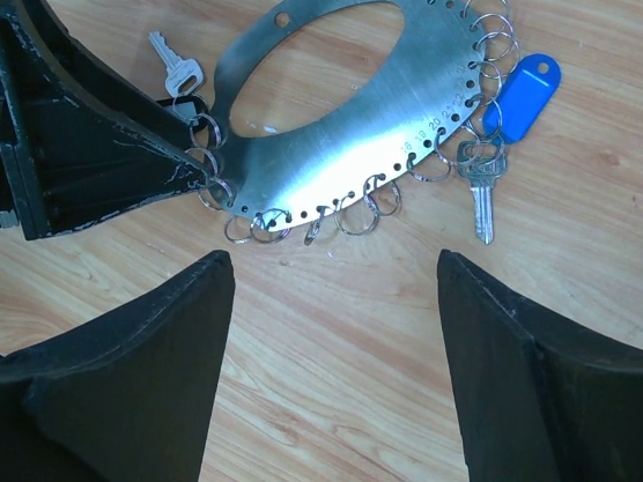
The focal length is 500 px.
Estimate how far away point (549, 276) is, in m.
0.243
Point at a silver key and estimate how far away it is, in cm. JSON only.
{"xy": [485, 170], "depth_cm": 25.0}
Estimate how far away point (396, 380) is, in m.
0.262
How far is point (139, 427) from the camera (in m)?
0.080
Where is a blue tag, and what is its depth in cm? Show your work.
Location: (536, 78)
Opposite edges: (500, 130), (550, 57)
Size in the image = √((550 - 500)² + (130 - 57)²) = 88 px
True size ≈ 4.2 cm
Depth = focal length × true size / size in the image = 500 × 4.2 / 88 = 23.9 cm
